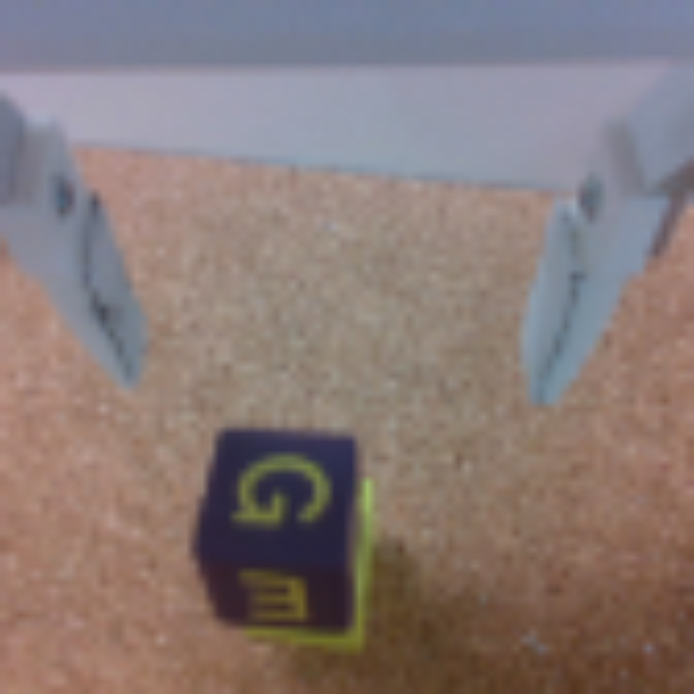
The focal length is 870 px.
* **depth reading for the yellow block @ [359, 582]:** 21.8 cm
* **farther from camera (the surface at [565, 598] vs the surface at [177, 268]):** the surface at [177, 268]
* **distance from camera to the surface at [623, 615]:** 24.5 cm
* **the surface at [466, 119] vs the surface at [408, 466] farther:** the surface at [466, 119]
